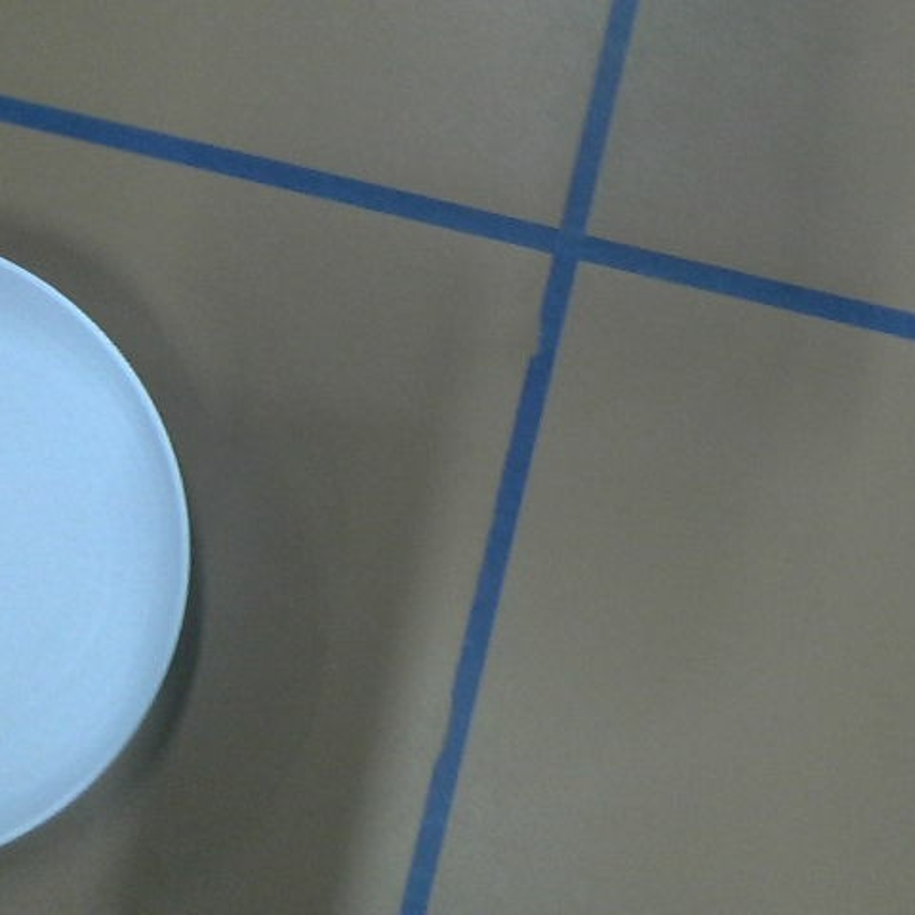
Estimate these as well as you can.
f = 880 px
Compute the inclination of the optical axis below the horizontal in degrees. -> 86 deg
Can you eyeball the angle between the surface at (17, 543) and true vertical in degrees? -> 88 deg
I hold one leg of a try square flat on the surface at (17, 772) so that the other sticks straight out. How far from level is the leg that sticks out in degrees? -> 68 deg
